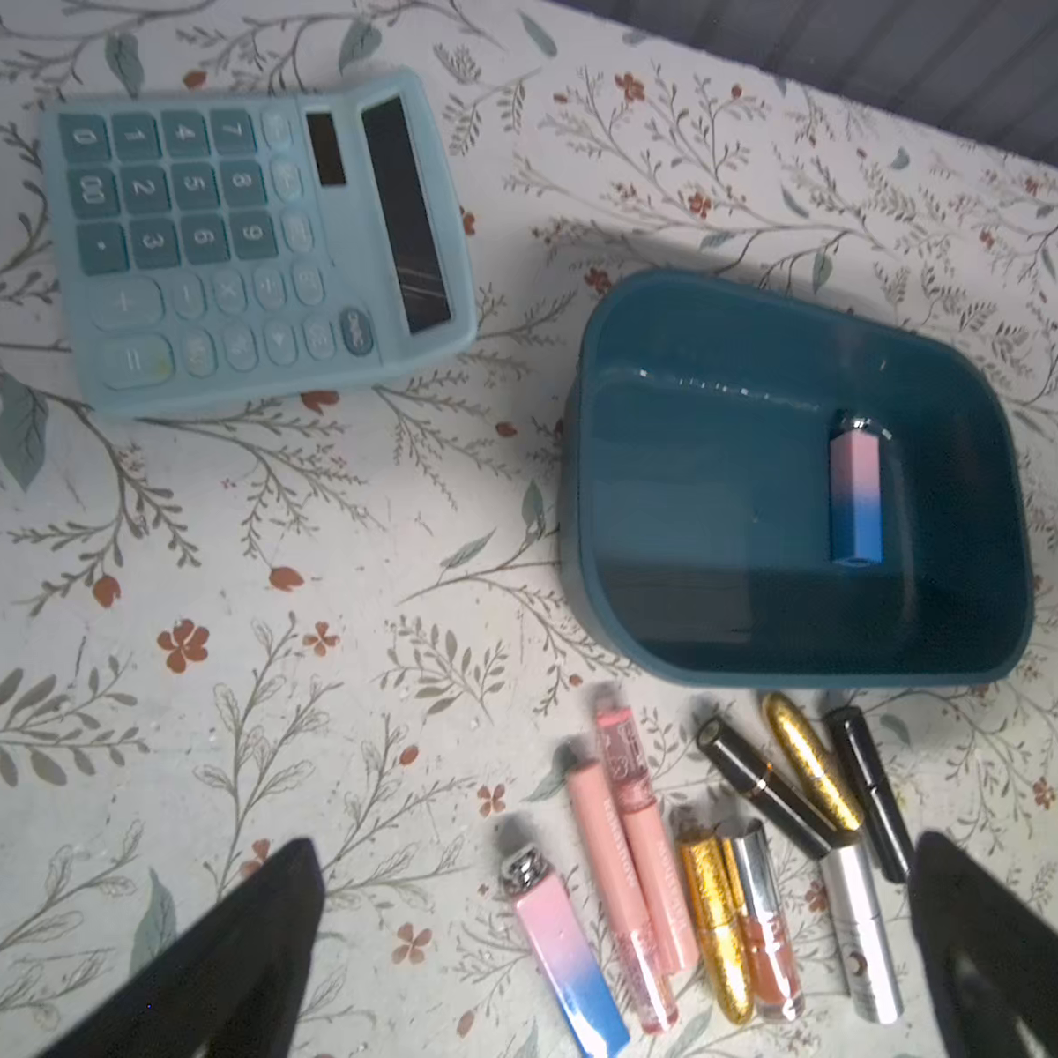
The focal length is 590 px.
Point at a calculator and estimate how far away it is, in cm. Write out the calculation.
Position in the image: (261, 251)
Opposite edges: (239, 96), (281, 393)
Apparent span = sqrt((281 - 239)^2 + (393 - 96)^2) = 300 px
True span ≈ 12.0 cm
Distance = focal length * true span / apparent span = 590 * 12.0 / 300 = 23.6 cm
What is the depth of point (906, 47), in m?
0.401
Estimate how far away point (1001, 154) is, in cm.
48.3
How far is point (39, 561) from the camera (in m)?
0.208
